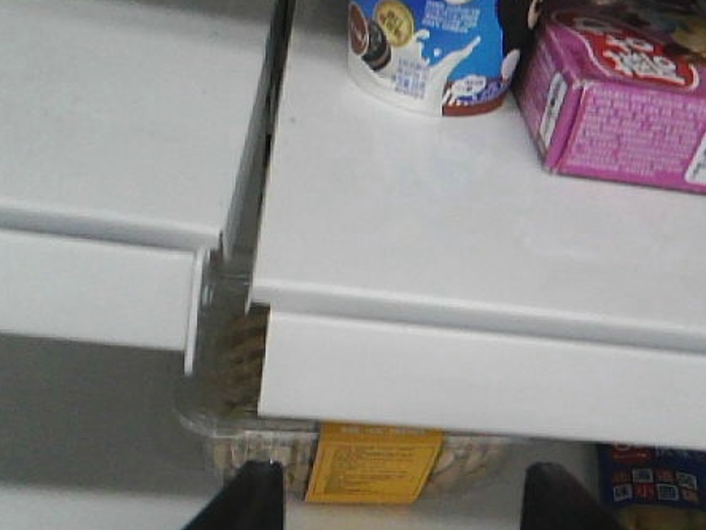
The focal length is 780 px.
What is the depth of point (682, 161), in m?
0.279
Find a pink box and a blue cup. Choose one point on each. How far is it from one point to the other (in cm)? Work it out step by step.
Pink box: pixel (647, 86), depth ≈ 26.5 cm
Blue cup: pixel (433, 32), depth ≈ 28.1 cm
Difference in the image plane ≈ 7.6 cm
Depth difference = 28.1 - 26.5 = 1.6 cm
Straight-line distance = sqrt(difference in the image plane^2 + depth difference^2) = sqrt(7.6^2 + 1.6^2) = 7.8 cm
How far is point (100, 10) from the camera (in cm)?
32.4
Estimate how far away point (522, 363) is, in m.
0.208
